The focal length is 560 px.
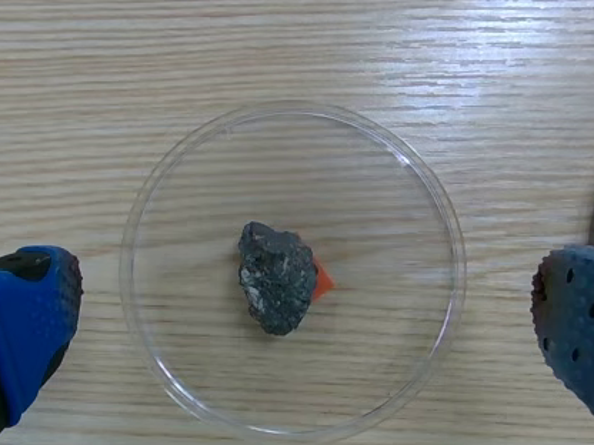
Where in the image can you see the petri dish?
(199, 210)

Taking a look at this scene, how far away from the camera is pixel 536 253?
155 millimetres

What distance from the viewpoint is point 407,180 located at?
0.516 feet

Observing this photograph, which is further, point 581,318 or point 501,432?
point 501,432

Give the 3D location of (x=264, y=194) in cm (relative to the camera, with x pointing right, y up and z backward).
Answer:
(-0.9, 0.8, -15.8)

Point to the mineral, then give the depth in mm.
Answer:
(276, 278), 141 mm

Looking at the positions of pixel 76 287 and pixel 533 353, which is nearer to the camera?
pixel 76 287

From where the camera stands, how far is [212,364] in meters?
0.155

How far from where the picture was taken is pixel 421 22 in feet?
0.530

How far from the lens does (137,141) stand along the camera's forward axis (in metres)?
0.160

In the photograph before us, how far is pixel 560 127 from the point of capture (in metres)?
0.158

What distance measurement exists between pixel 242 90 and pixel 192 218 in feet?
0.126

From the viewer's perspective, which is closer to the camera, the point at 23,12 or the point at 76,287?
the point at 76,287

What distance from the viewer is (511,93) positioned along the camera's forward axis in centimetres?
16.0

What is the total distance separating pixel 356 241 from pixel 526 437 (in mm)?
71

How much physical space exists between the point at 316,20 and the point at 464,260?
7.7cm

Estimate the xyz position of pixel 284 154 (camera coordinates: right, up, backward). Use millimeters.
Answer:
(-4, 19, -159)

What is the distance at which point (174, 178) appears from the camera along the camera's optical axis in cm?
15.9

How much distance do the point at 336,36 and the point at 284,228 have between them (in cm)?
5.5
